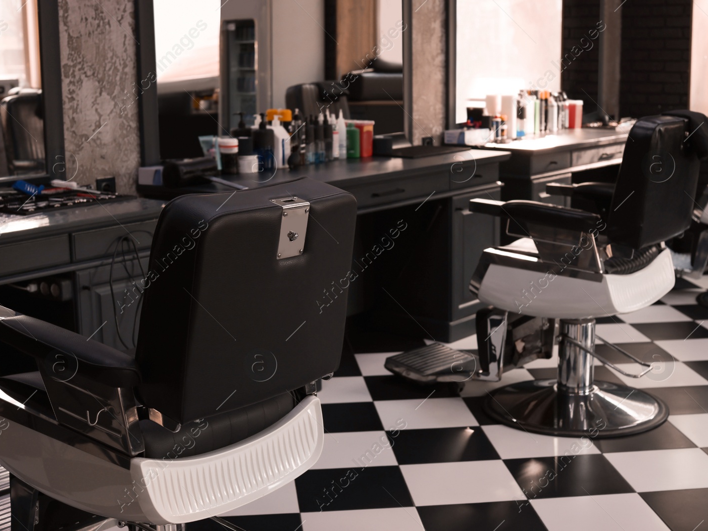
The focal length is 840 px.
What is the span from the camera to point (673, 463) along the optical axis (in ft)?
8.81

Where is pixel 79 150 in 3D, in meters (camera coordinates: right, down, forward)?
(-0.96, -0.40, 2.95)

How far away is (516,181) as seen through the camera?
417 cm

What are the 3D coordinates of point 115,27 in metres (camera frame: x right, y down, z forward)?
(-0.85, -0.84, 2.98)

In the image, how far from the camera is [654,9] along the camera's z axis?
5759 millimetres

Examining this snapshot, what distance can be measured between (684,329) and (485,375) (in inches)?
59.0

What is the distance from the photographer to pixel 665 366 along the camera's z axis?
359 centimetres

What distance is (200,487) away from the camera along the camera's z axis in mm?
1597

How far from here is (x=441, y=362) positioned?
11.3ft

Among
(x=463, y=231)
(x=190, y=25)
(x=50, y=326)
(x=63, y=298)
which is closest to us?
(x=50, y=326)

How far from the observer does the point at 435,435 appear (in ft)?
9.66

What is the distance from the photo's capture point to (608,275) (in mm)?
2783

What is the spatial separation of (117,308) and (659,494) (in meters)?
1.71

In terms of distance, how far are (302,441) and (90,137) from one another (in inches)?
65.7

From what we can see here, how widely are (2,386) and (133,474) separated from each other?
1.43ft

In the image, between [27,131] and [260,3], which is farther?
[260,3]

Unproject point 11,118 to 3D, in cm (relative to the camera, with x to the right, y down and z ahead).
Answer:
(-112, -48, 275)

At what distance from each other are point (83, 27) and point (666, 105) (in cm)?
428

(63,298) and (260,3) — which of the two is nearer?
(63,298)

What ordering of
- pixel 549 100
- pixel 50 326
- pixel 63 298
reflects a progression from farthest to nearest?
pixel 549 100 > pixel 63 298 > pixel 50 326

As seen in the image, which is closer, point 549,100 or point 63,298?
point 63,298

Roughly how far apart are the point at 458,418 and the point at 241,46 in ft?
5.52

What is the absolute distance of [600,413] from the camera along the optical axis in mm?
3008
